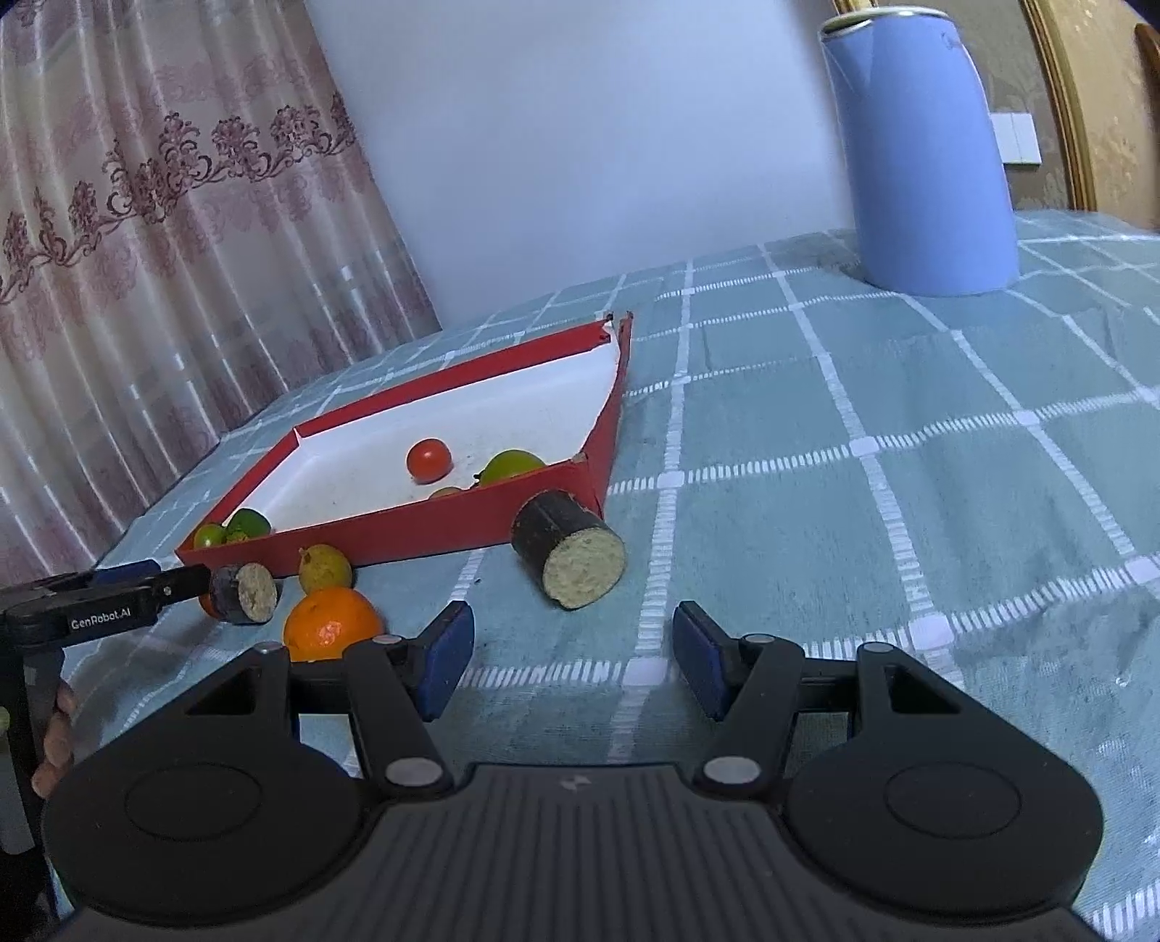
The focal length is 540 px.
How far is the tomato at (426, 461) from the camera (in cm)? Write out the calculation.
True size ≈ 2.9 cm
Edge pixels: (408, 471), (449, 450)
Apparent size = √((449 − 408)² + (471 − 450)²) = 46 px
Distance = focal length × true size / apparent size = 540 × 2.9 / 46 = 34.0 cm
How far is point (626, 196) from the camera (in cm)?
103.6
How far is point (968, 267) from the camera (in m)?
0.297
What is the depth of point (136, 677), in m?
0.250
